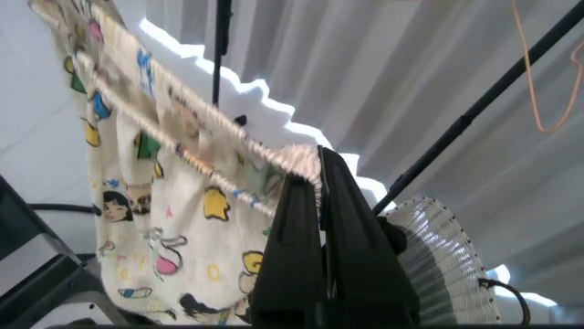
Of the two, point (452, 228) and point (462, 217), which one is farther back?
point (462, 217)
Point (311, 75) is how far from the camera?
around 126.0cm
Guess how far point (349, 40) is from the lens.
around 108.9cm
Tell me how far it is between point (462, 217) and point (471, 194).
around 11.5cm
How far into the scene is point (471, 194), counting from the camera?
around 108.3cm
